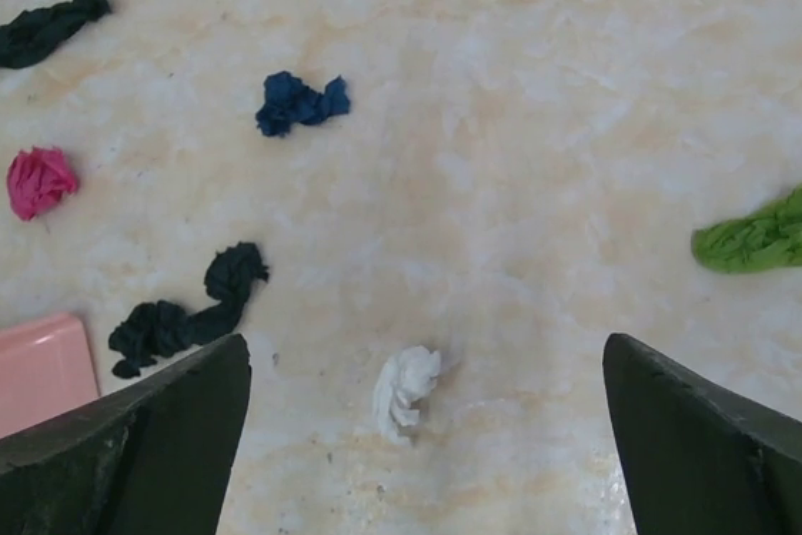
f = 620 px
If a bug swapped left and right in a detector, which object would it wrongly call the left one, the white scrap at (x=405, y=390) or the green scrap at (x=801, y=224)?
=> the green scrap
With respect to the green scrap at (x=801, y=224), does a rightward slide of the gripper in the camera image move it toward it or away from it?
=> toward it
